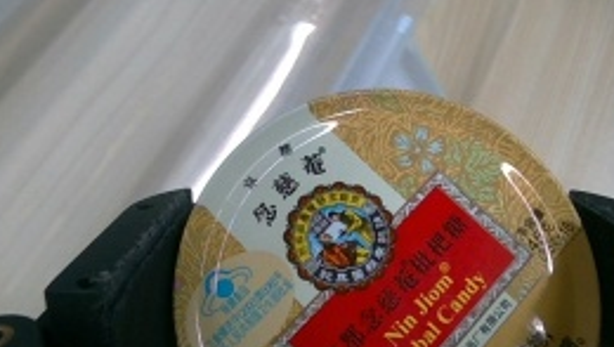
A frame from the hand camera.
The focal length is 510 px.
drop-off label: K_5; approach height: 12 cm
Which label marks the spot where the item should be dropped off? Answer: The item should be dropped off at K_5.
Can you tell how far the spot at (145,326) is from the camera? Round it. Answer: 0.08 meters
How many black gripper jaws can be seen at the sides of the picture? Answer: Two black jaws.
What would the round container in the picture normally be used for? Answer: It is normally used for storing and carrying candies.
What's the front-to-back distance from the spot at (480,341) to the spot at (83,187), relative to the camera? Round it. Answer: 0.18 meters
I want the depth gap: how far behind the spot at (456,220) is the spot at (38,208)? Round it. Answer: 0.17 meters
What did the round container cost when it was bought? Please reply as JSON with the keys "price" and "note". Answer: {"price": null, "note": "The photo can't tell what was paid for it."}
